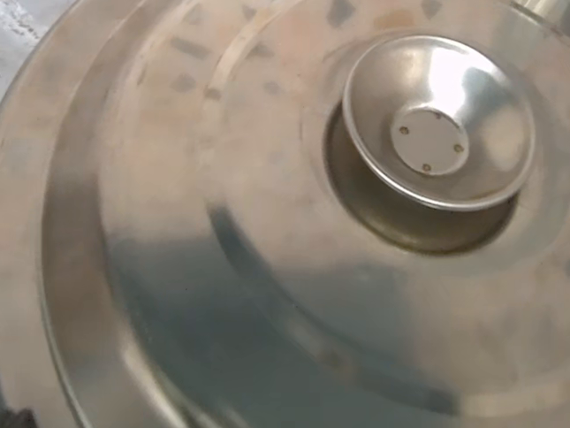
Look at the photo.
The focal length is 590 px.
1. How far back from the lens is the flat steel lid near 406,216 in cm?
From the lens, the flat steel lid near 406,216 is about 16.1 cm away.
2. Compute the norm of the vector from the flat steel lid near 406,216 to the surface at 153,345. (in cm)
The distance separating the flat steel lid near 406,216 and the surface at 153,345 is roughly 7.0 cm.
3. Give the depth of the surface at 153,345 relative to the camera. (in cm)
Relative to the camera, the surface at 153,345 sits at a depth of 15.2 cm.
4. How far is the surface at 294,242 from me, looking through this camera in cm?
Relative to the camera, the surface at 294,242 sits at a depth of 16.2 cm.
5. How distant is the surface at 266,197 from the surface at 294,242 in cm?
The surface at 294,242 and the surface at 266,197 sit about 1.5 cm from each other.
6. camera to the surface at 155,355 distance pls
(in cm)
The camera sees the surface at 155,355 at a depth of 15.1 cm.
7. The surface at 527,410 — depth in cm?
The depth of the surface at 527,410 is 14.9 cm.
